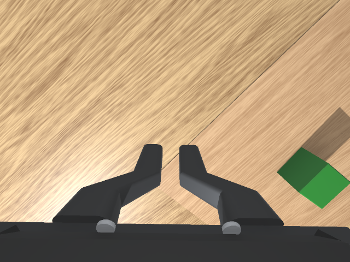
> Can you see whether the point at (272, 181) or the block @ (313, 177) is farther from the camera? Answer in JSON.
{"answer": "point at (272, 181)"}
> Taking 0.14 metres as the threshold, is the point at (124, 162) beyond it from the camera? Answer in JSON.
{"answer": true}
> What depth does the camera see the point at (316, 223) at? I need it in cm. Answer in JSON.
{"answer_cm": 30.9}
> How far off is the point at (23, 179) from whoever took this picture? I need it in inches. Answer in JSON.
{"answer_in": 9.1}
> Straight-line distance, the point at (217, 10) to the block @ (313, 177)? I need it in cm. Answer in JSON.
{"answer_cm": 20.2}
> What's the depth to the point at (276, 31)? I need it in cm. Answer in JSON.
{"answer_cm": 20.8}
